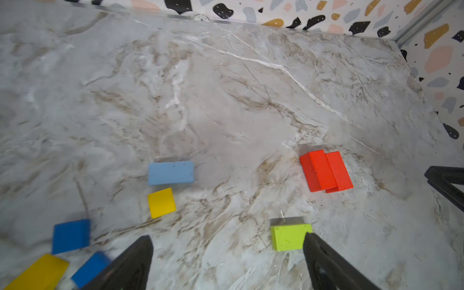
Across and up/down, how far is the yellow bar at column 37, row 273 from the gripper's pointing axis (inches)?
8.0 left / 3.9 down
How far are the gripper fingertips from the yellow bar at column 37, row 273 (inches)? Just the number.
9.1
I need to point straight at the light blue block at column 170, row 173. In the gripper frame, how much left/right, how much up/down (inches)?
3.2 left / 1.6 down
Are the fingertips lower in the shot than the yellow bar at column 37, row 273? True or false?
false
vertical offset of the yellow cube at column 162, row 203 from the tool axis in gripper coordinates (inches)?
2.6 down
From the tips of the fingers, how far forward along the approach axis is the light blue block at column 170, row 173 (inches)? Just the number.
5.3
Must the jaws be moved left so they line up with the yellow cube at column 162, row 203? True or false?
true
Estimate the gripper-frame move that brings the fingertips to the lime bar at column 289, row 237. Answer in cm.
8.7 right / 11.8 down / 9.6 forward
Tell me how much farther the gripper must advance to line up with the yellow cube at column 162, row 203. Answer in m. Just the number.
0.105
